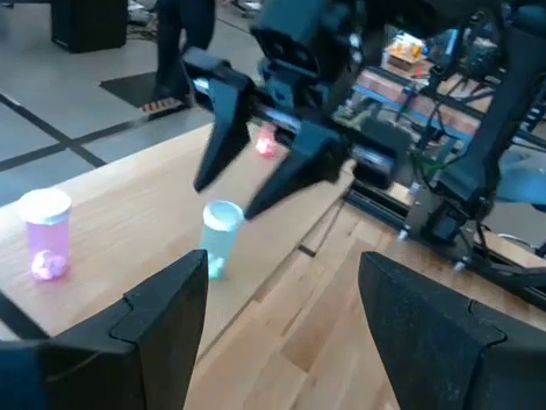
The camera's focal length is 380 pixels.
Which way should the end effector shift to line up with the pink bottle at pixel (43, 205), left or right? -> left
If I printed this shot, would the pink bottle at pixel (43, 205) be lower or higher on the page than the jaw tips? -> higher
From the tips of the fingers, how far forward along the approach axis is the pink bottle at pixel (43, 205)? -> 11.3 cm
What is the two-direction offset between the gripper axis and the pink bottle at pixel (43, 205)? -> left 13.8 cm, down 2.2 cm
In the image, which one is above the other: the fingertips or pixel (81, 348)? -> the fingertips
